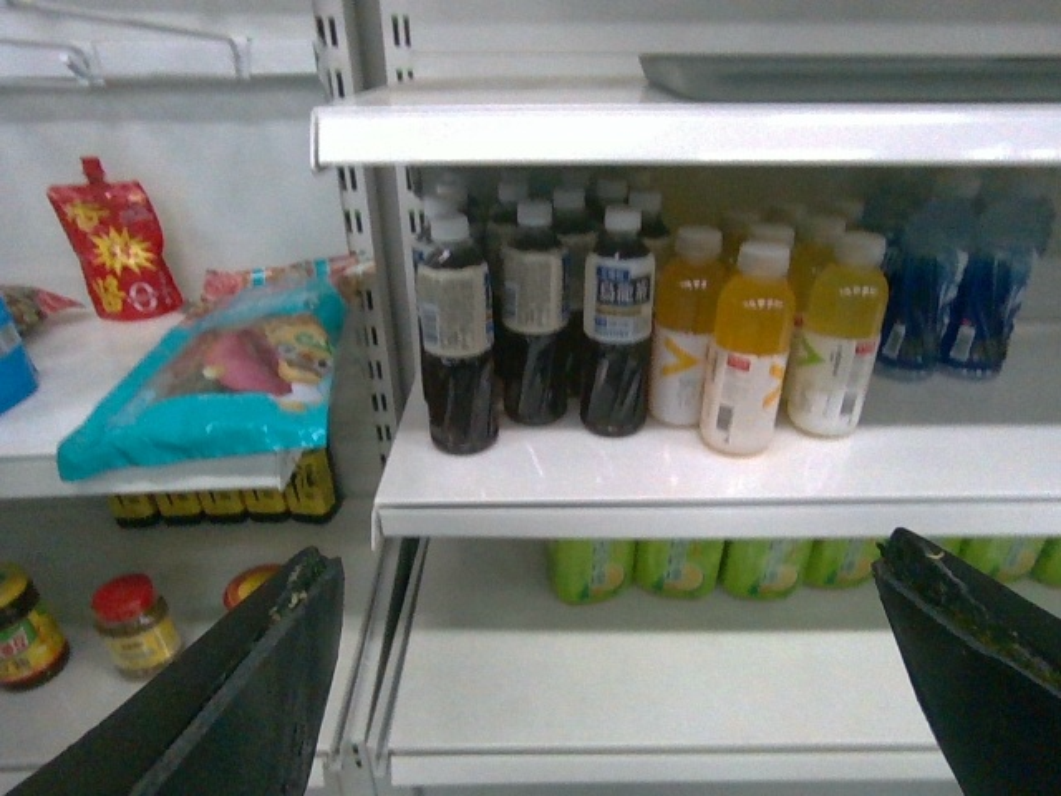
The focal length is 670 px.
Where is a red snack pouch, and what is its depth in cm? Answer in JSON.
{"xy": [108, 219], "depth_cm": 71.3}
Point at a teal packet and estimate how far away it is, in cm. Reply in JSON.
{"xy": [237, 380], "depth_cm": 53.5}
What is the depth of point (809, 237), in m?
0.614
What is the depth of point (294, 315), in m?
0.642
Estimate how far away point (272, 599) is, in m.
0.083
